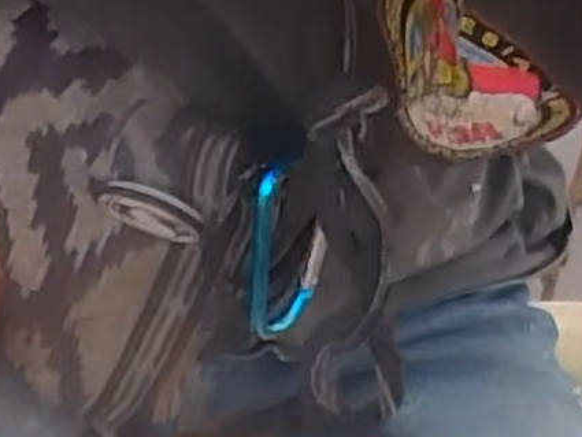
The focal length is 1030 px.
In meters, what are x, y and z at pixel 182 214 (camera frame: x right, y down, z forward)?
(-0.037, -0.001, 0.363)

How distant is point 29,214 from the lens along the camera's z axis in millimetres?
383

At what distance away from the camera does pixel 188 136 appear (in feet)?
1.146

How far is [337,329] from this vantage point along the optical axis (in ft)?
1.520

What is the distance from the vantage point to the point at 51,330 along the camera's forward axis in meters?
0.407

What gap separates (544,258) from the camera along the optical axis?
529mm

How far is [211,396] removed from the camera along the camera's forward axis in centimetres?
51.4

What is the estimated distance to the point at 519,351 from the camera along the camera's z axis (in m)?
0.489

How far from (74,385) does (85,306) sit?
0.039 m

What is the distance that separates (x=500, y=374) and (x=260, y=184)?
0.190 meters

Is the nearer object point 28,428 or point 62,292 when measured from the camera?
point 62,292

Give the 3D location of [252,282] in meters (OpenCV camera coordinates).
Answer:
(-0.013, 0.022, 0.361)

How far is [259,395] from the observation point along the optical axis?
1.651 feet

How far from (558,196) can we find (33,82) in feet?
0.951

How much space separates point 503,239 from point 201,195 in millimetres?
216

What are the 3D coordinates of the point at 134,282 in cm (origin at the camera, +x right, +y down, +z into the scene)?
(-5.9, 2.5, 40.2)

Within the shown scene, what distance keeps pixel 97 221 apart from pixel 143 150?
4.4 cm

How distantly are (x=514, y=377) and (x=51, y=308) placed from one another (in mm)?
213

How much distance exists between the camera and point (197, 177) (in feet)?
1.162
